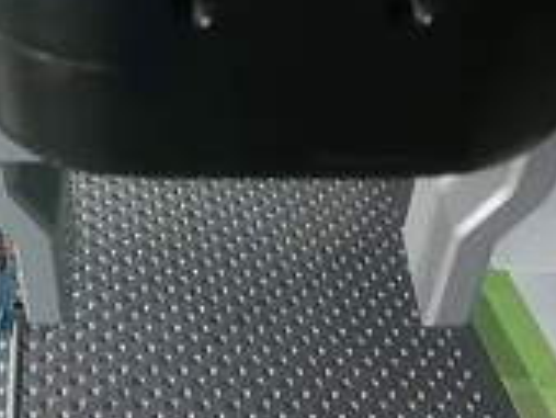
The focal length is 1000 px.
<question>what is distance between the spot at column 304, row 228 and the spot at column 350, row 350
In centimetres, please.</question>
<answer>13.5 cm</answer>
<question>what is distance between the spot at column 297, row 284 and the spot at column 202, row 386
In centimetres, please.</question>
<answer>13.4 cm</answer>
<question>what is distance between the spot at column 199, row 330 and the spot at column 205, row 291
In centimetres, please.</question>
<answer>4.3 cm</answer>
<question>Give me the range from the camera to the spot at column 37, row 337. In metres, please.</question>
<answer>0.653 m</answer>
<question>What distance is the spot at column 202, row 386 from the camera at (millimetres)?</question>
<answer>647 mm</answer>
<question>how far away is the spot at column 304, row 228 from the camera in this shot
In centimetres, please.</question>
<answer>80.5 cm</answer>
